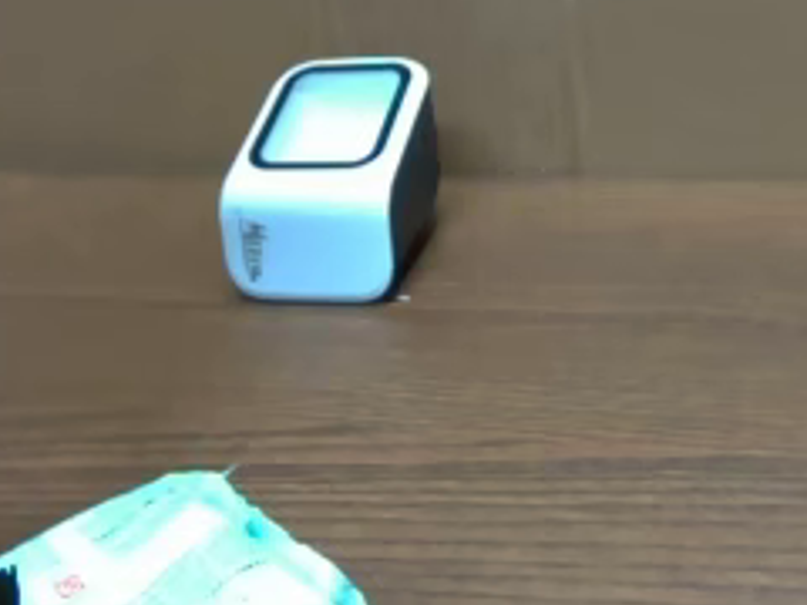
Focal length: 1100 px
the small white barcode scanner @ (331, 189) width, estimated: 11 cm
